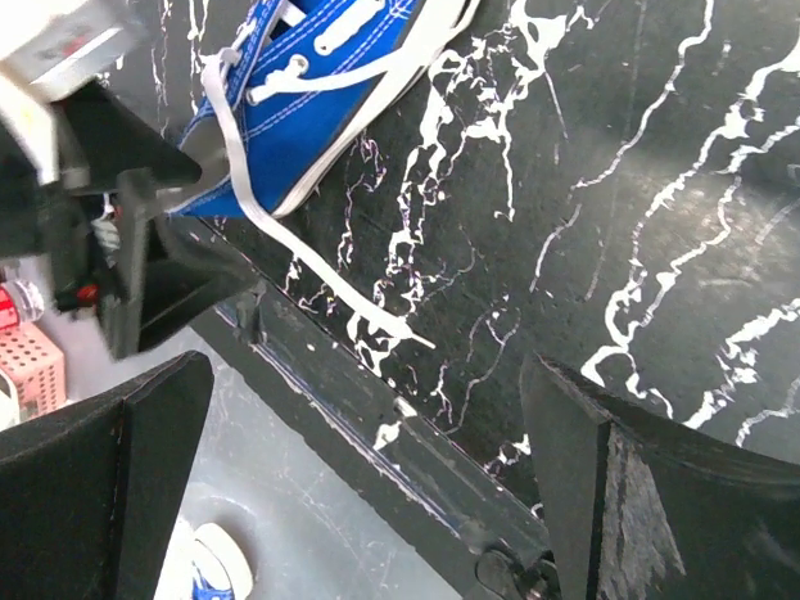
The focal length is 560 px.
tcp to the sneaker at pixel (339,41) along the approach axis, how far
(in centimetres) The sneaker at pixel (339,41): 18.7 cm.
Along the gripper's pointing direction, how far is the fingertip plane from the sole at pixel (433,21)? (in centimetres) Around 17.4 cm forward.
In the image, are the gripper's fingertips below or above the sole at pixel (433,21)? The gripper's fingertips appear below the sole at pixel (433,21) in the image.
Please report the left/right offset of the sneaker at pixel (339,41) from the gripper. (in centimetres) For the sneaker at pixel (339,41): 1.5 cm to the left.
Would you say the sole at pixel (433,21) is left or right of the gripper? The answer is right.
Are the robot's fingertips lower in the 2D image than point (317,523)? No.
